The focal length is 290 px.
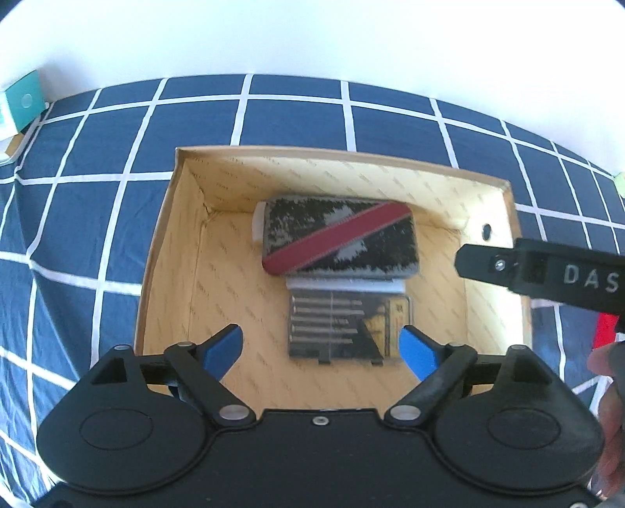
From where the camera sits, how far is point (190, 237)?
27.6 centimetres

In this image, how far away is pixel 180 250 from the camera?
246 mm

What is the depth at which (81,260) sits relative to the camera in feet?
0.907

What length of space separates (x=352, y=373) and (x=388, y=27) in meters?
0.448

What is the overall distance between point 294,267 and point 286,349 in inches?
3.24

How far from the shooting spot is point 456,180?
0.806ft

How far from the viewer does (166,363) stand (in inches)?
3.33

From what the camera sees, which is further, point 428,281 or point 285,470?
point 428,281

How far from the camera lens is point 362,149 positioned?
1.195ft

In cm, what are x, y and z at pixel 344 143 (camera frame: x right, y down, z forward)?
(3.3, -15.1, 36.4)

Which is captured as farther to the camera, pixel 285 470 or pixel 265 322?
pixel 265 322

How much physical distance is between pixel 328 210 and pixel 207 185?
12.2 cm

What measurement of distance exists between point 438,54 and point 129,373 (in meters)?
0.499

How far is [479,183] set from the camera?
9.59 inches

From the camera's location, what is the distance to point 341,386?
26.4 cm

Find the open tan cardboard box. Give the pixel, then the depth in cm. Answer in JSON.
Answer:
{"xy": [164, 250], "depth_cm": 20.3}

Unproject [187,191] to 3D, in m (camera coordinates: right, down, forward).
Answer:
(-0.120, -0.060, 0.239)

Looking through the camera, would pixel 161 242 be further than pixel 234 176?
No
